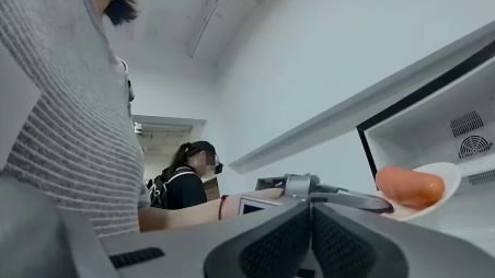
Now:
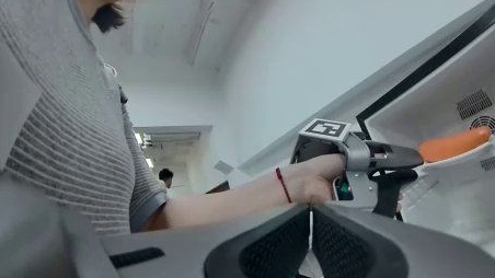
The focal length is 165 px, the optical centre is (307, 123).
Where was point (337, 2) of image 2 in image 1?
[344, 11]
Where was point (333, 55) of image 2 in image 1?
[335, 62]
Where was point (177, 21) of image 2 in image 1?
[182, 11]
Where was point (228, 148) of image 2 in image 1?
[220, 143]
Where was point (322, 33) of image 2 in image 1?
[326, 40]
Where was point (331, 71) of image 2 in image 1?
[331, 78]
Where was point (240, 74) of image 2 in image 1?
[239, 72]
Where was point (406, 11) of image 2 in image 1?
[410, 27]
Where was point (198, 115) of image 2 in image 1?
[193, 108]
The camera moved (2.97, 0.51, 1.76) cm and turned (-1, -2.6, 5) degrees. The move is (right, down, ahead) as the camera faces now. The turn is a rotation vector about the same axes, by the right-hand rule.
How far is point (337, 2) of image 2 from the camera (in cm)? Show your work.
Match in image 1: (344, 11)
Lens distortion: too large to triangulate
Estimated depth ≈ 107.7 cm
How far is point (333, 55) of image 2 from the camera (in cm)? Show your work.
Match in image 1: (335, 62)
Lens distortion: small
Corrected for the turn = (335, 62) rotated by (1, 2.6, -5) degrees = (337, 56)
Parallax in x = 337 − 333 = 4 px, too small to triangulate
Estimated depth ≈ 114.0 cm
